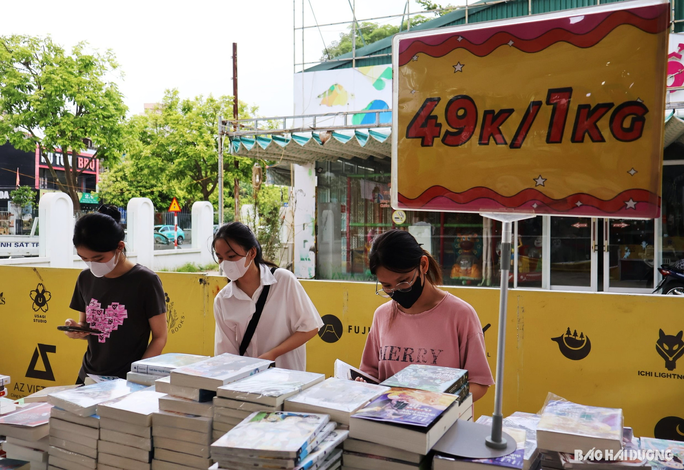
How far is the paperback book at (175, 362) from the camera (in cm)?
206.4
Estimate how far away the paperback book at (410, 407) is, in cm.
144.8
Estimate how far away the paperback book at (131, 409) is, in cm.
168.5
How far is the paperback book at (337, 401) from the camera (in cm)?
155.7
